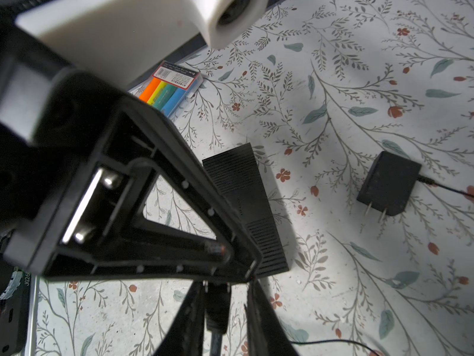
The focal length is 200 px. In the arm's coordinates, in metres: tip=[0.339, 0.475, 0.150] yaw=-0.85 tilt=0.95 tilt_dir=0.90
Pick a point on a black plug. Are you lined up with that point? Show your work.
Black plug: at (215, 305)
Where the gripper would land if lowered straight down: (224, 287)
Offset right in the image ≈ -0.005 m
Offset up in the image ≈ -0.007 m
Image right, in the arm's axes = (cos(yaw), sin(yaw)) = (cos(-0.85), sin(-0.85)) = (0.660, -0.751)
Image up, in the arm's axes = (-sin(yaw), cos(yaw)) = (0.751, 0.660)
Move = offset right * image right + offset up * image up = -0.005 * (0.660, -0.751) + (-0.007) * (0.751, 0.660) = (-0.009, -0.001) m
New position = tip + move = (0.339, 0.475) + (-0.009, -0.001) = (0.330, 0.474) m
Distance to move = sqrt((-0.009)^2 + (-0.001)^2) = 0.009 m
Lined up (within 0.02 m)? 0.009 < 0.02, so yes
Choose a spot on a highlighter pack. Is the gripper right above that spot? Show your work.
Highlighter pack: at (168, 86)
Where the gripper would land if lowered straight down: (224, 287)
Offset right in the image ≈ -0.130 m
Offset up in the image ≈ 0.285 m
Image right, in the arm's axes = (cos(yaw), sin(yaw)) = (cos(-0.85), sin(-0.85)) = (0.660, -0.751)
Image up, in the arm's axes = (-sin(yaw), cos(yaw)) = (0.751, 0.660)
Move = offset right * image right + offset up * image up = -0.130 * (0.660, -0.751) + 0.285 * (0.751, 0.660) = (0.128, 0.286) m
New position = tip + move = (0.339, 0.475) + (0.128, 0.286) = (0.467, 0.761) m
Distance to move = sqrt(0.128^2 + 0.286^2) = 0.313 m
Lined up (within 0.02 m)? 0.313 >= 0.02, so no
